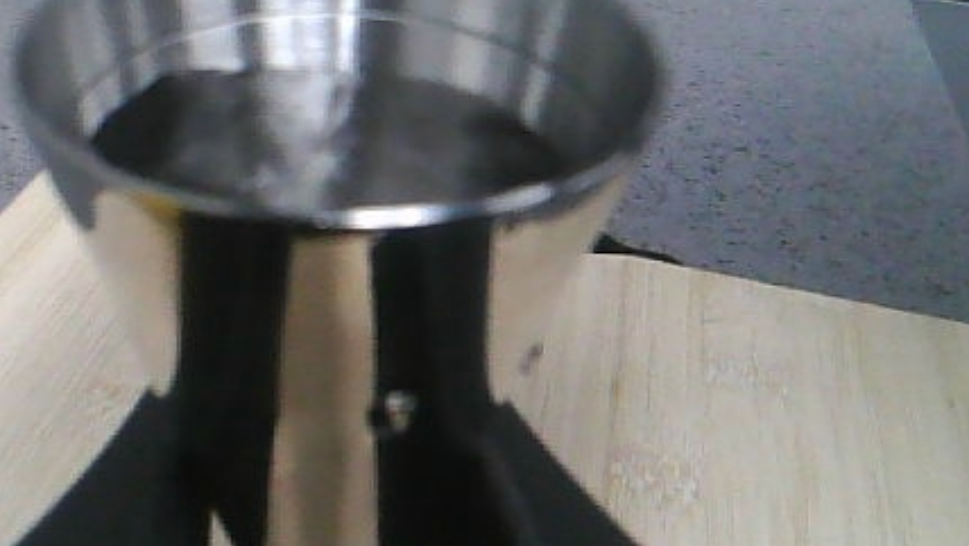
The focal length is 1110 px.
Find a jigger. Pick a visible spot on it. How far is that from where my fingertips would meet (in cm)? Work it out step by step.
Where the fingertips would meet: pixel (321, 444), depth ≈ 11.6 cm
Jigger: pixel (336, 139), depth ≈ 10.3 cm
Forward = object depth − fingertip depth = 10.3 − 11.6 = -1.3 cm
Right of the fingertips ≈ 0.1 cm
Down from the fingertips ≈ -3.2 cm
Straight-line distance = √(forward² + right² + down²) = √((-1.3)² + 0.1² + (-3.2)²) = 3.5 cm
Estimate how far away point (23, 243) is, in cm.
31.4
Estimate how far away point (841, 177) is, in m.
0.406
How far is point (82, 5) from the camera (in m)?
0.090
